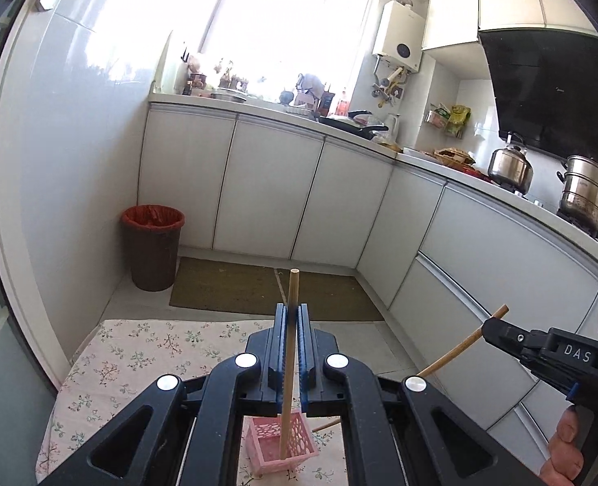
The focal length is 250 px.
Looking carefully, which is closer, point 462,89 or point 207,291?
point 207,291

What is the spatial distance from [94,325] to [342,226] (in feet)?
3.981

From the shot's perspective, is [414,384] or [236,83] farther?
[236,83]

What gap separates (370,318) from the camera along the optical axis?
3.822 feet

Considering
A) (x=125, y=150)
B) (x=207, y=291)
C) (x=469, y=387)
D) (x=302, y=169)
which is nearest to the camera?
(x=469, y=387)

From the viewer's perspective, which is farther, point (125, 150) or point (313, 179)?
point (313, 179)

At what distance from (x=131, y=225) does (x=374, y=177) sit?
1119 millimetres

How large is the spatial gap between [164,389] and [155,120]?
3.711 feet

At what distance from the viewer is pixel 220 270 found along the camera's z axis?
119.1cm

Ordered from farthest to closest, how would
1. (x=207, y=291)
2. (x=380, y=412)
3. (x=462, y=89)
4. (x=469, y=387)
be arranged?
(x=462, y=89)
(x=207, y=291)
(x=469, y=387)
(x=380, y=412)

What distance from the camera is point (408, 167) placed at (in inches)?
43.26

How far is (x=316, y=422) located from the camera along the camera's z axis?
369 mm

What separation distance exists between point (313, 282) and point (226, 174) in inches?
27.89

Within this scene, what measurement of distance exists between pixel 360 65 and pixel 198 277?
1696 mm

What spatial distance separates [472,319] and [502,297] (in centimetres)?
14.0

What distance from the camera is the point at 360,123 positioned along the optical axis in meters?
1.264

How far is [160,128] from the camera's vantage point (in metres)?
0.875

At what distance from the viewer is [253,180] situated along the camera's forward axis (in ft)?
3.565

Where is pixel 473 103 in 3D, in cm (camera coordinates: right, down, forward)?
(118.4, -95.7, 120.0)

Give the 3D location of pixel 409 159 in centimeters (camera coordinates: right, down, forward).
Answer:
(52.3, -39.5, 106.3)

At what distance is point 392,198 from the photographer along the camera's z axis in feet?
3.952

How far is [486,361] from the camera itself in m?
0.568

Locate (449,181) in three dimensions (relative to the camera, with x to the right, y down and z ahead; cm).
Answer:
(59.9, -24.6, 84.9)
